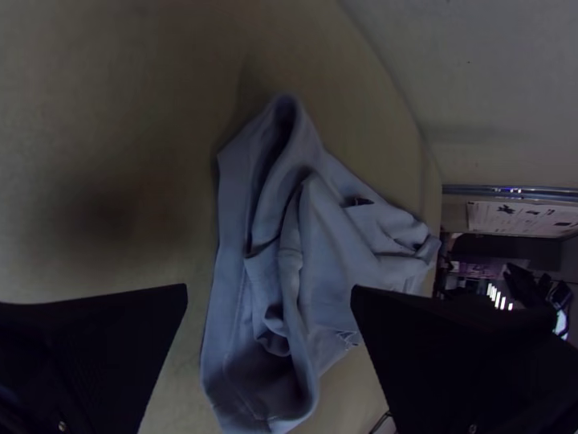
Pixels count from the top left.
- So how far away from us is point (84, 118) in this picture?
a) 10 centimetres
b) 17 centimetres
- a
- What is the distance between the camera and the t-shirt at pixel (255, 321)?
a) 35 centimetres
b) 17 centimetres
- b
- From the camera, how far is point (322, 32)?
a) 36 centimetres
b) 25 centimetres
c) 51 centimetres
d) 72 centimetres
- b
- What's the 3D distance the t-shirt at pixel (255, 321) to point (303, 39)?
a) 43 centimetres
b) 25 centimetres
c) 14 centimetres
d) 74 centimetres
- b
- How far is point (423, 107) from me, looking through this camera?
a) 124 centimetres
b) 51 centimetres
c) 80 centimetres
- b
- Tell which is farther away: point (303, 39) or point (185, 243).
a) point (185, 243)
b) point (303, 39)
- b
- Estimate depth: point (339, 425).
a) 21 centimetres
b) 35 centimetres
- b
